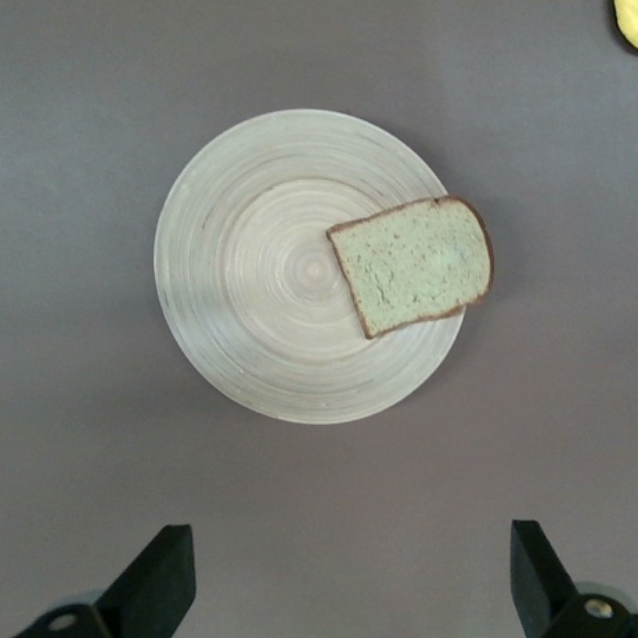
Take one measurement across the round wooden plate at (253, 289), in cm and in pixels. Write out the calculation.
Real span ≈ 30.2 cm
Edges: (282, 112), (327, 423)
Span in the image = √((327 - 282)² + (423 - 112)²) = 314 px
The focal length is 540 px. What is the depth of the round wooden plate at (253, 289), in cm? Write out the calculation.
Depth = focal length · real span / span in the image = 540 · 30.2 / 314 = 51.9 cm
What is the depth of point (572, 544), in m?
0.62
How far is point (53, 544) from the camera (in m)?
0.63
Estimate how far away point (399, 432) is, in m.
0.59
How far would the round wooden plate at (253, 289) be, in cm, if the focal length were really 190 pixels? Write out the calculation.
Depth = focal length · real span / span in the image = 190 · 30.2 / 314 = 18.3 cm
